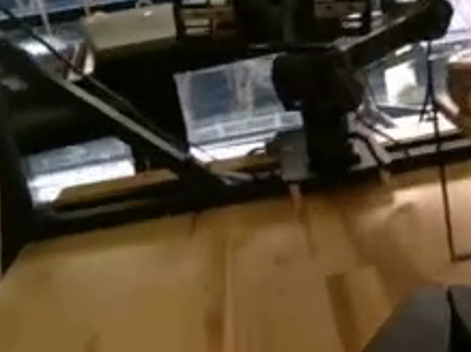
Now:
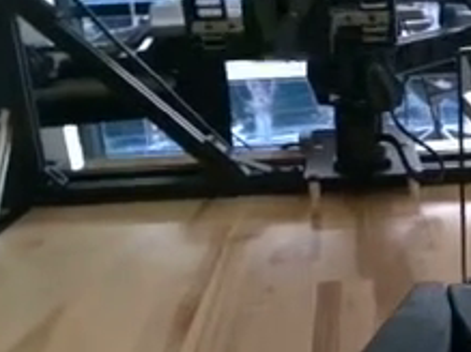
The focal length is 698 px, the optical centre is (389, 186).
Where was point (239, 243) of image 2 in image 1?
[239, 251]
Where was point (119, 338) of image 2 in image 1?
out of view
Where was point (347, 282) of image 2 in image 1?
[350, 272]
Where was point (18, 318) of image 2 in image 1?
[59, 349]
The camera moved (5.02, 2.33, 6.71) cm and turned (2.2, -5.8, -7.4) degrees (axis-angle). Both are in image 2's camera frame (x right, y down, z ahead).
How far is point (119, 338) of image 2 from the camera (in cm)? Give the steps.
In image 1: out of view, so can't triangulate
Estimated depth: about 48.7 cm
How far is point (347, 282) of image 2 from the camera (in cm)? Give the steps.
In image 1: (350, 272)
Lens distortion: small
Corrected for the turn = (350, 272) rotated by (-2.2, 5.8, 7.4) degrees = (408, 298)
Parallax in x = 408 - 347 = 61 px
Pixels from centre = 408 - 389 = 19 px
Depth = (focal length * move right - pixels from centre * move ahead) / parallax = (698 * 5.02 - 19 * 6.71) / 61 = (3503.96 - 127.49) / 61 = 3376.47 / 61 = 55.4 cm
